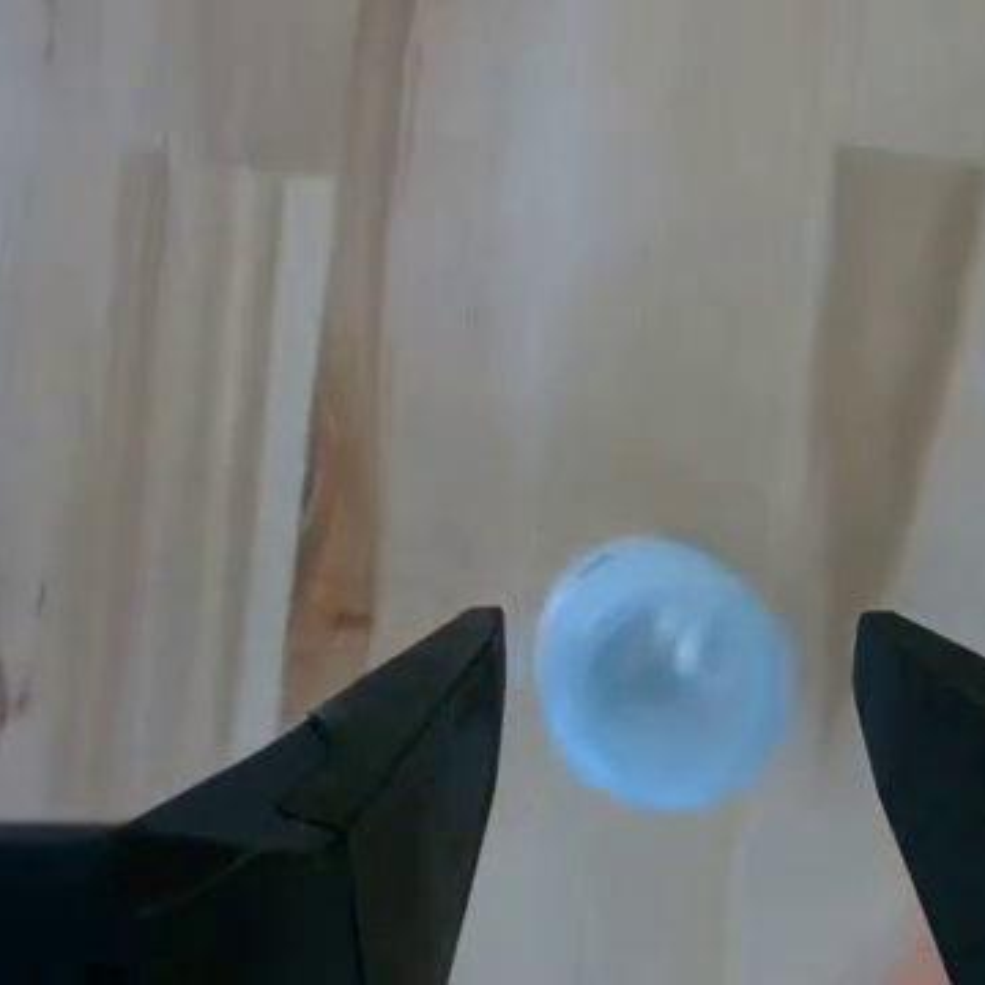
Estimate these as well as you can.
Q: The white cap located at x=663, y=674 — depth? [cm] A rough figure will do.
A: The white cap located at x=663, y=674 sits about 11cm away.
